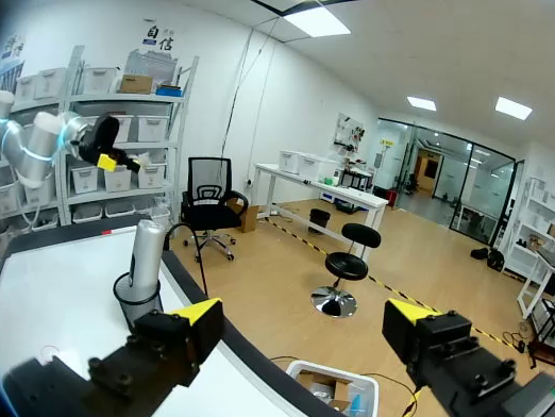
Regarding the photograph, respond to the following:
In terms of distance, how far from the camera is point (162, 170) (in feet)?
5.971

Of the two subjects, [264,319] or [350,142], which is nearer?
[264,319]

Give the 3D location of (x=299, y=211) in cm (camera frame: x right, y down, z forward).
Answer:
(35.1, 4.2, 360.8)

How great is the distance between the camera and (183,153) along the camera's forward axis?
2.345 metres

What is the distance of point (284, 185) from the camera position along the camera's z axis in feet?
12.204

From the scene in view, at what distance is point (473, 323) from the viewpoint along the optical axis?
1272mm

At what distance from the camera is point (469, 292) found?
5.860 ft

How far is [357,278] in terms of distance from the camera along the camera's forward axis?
1.360 metres

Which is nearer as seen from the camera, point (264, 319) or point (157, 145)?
point (264, 319)

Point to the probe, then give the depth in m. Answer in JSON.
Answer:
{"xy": [145, 256], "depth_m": 0.298}

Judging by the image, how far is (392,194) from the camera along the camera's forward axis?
496.6cm

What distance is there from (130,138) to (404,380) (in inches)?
111.22

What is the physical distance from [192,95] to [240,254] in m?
1.831

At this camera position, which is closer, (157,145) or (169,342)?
(169,342)

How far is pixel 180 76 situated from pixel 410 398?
3354 millimetres

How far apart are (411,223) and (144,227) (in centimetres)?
490.7

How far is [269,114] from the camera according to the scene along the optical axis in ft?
9.900

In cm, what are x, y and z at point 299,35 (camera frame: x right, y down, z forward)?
(23.0, -242.7, 244.1)
